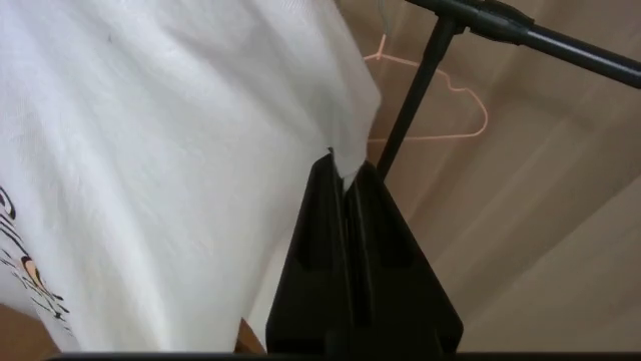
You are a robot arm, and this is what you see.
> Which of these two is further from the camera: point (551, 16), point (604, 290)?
point (604, 290)
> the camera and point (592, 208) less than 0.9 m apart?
yes
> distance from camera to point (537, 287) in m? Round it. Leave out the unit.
0.75
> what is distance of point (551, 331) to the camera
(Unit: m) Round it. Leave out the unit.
0.80
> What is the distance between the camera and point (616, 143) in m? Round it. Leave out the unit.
0.52
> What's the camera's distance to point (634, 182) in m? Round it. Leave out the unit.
0.54
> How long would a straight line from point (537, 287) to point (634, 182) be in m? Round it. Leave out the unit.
0.33
